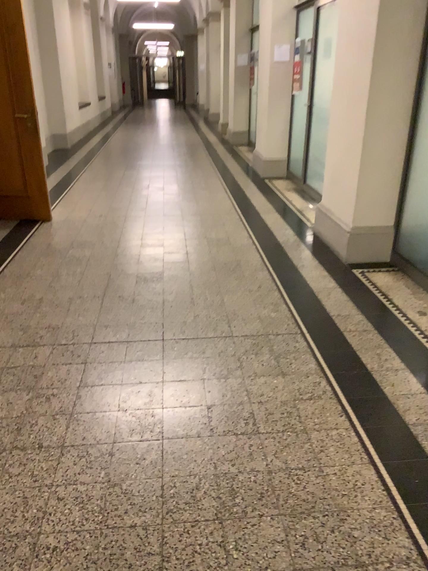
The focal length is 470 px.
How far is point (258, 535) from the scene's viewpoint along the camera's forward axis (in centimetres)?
154

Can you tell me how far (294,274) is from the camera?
360 centimetres

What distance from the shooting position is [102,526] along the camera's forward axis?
5.15 feet

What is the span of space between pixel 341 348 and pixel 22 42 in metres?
3.93

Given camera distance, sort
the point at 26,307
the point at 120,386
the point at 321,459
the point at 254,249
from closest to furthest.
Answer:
the point at 321,459
the point at 120,386
the point at 26,307
the point at 254,249

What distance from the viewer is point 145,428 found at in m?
2.01

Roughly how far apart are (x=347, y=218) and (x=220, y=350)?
5.75 ft

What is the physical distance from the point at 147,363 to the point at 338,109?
2.79m

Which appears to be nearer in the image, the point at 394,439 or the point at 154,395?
the point at 394,439

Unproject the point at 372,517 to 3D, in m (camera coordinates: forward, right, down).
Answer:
(1.61, 0.54, 0.81)

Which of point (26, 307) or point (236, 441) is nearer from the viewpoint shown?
point (236, 441)

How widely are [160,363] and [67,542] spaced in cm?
105

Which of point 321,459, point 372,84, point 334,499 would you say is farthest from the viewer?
point 372,84

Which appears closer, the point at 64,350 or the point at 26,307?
the point at 64,350

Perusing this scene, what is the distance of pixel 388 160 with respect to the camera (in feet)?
11.5

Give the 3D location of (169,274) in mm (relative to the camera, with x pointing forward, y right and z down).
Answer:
(3564, -329, -37)

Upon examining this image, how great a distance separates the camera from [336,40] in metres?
3.89

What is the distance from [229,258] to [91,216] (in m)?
1.73

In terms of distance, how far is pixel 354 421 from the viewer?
6.72 ft

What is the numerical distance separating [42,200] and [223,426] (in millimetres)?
3490

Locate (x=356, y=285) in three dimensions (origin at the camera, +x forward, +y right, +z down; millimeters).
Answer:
(3406, 1033, 45)

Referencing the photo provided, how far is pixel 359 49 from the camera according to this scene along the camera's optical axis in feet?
11.9

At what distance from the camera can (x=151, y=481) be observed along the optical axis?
174 centimetres
